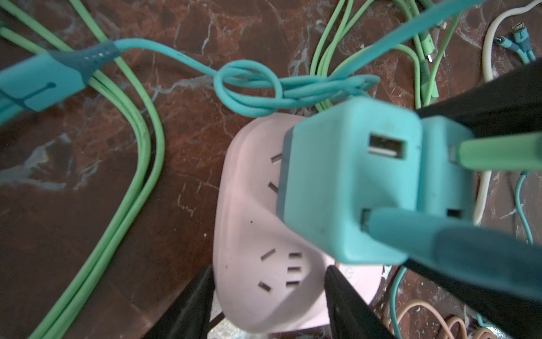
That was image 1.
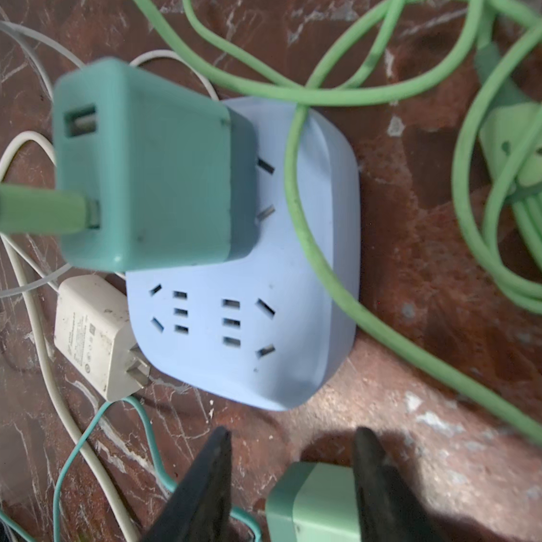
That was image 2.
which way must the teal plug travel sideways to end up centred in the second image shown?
right
